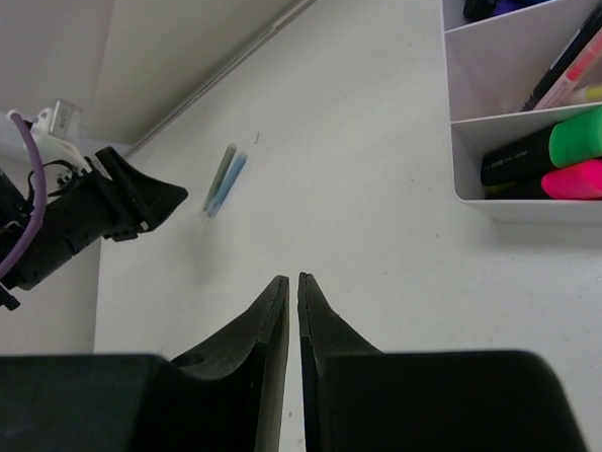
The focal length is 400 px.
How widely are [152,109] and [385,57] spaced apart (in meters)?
0.541

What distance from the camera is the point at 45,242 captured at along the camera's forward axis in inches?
14.51

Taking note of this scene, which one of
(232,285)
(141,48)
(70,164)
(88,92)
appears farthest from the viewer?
(88,92)

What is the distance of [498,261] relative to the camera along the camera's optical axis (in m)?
0.305

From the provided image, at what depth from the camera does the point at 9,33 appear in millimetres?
589

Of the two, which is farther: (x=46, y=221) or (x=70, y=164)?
(x=70, y=164)

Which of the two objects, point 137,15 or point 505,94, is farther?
point 137,15

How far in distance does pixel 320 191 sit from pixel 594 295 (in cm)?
27.0

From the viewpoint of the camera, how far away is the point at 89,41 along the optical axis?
0.614 metres

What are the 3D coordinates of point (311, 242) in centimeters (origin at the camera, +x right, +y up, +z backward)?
(1.1, -1.8, -44.2)

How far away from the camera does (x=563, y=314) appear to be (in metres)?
0.270

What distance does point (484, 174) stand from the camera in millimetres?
285

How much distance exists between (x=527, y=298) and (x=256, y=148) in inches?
14.75

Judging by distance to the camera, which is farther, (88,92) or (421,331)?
(88,92)

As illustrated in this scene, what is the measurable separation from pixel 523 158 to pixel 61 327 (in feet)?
2.872

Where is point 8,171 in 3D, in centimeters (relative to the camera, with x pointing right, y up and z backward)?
(-62.3, 11.5, -85.5)

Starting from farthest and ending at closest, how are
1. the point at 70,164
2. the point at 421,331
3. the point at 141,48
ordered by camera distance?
the point at 141,48 > the point at 70,164 > the point at 421,331

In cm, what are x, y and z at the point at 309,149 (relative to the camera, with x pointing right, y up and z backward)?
(1.0, 8.9, -47.1)

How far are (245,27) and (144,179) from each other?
1.019ft

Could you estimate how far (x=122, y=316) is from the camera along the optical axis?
0.721m

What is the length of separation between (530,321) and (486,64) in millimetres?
182

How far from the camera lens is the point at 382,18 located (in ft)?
1.414

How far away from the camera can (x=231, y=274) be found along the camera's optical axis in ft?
1.733
